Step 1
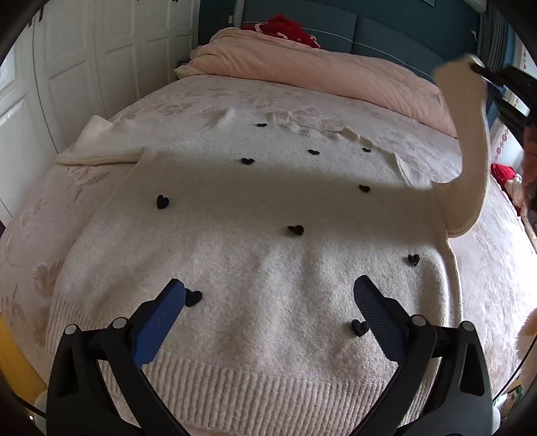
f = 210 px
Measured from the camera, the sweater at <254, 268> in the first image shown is 19.4 cm away.
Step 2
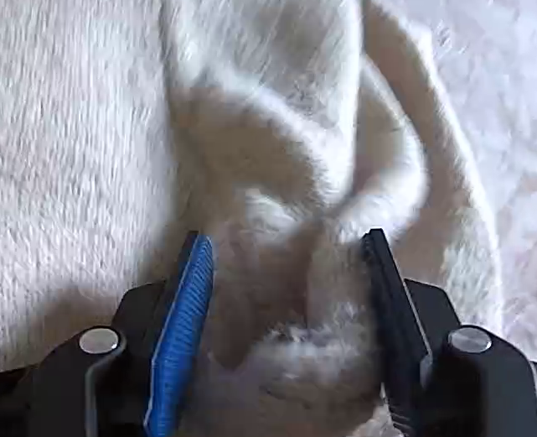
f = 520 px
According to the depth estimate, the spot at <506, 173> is 30.1 cm from the camera.
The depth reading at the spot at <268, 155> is 15.7 cm.
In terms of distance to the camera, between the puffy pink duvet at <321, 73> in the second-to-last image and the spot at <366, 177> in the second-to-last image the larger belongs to the puffy pink duvet at <321, 73> in the second-to-last image.
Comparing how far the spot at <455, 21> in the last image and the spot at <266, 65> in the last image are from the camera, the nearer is the spot at <266, 65> in the last image.
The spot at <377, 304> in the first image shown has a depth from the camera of 8.2 cm.
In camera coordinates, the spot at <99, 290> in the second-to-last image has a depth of 15.2 cm.
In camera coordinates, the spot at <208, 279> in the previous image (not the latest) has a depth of 18.3 cm.
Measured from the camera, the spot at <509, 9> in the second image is 36.8 cm away.
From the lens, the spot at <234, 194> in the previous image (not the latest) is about 25.7 cm away.
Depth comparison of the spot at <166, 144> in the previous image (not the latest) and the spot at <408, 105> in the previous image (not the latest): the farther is the spot at <408, 105> in the previous image (not the latest).
